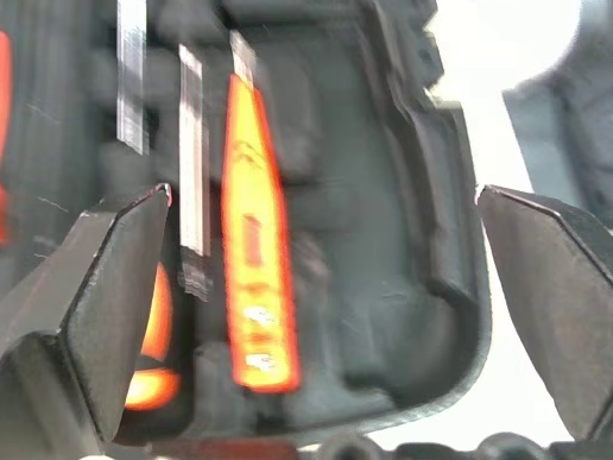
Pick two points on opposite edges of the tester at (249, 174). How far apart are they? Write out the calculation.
Actual span ≈ 12.9 cm
Opposite edges: (238, 33), (267, 392)
Apparent span = √((267 - 238)² + (392 - 33)²) = 360 px
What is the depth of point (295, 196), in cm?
17.6
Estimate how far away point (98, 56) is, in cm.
17.3
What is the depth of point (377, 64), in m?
0.190
